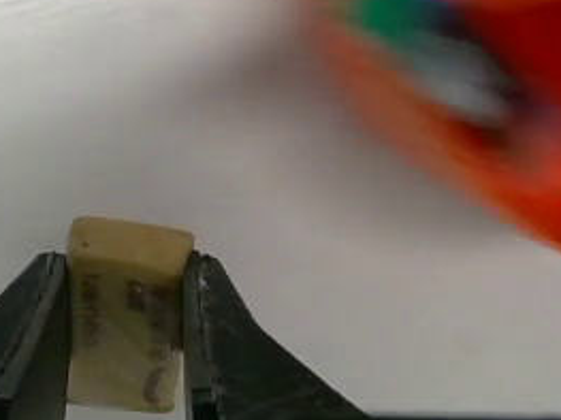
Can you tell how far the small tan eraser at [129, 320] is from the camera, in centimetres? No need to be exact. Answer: Approximately 14 cm.
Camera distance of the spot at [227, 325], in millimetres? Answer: 107 mm, roughly.
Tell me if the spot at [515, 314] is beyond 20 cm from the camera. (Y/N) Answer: Y.
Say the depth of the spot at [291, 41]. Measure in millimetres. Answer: Maybe 265 mm.
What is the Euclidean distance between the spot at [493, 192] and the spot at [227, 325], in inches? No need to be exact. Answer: It's about 4 in.
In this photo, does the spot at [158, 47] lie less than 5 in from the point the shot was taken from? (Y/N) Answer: N.
